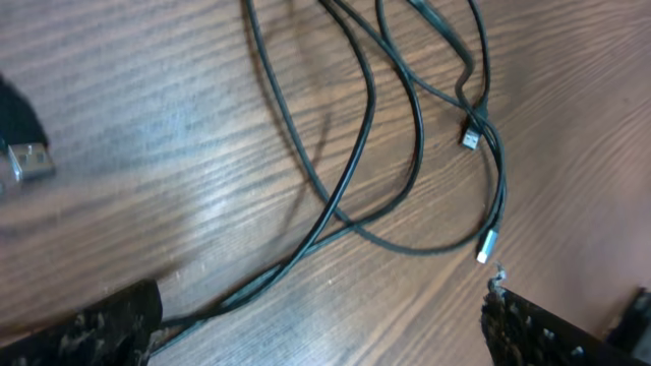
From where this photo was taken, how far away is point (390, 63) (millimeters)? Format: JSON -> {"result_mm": 243}
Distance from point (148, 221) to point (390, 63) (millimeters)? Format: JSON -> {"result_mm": 190}
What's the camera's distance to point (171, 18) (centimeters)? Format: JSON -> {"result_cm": 17.5}
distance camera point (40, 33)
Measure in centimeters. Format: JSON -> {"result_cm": 14.9}
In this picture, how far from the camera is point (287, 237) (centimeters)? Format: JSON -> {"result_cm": 20.0}
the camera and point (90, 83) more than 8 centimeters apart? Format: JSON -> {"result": true}
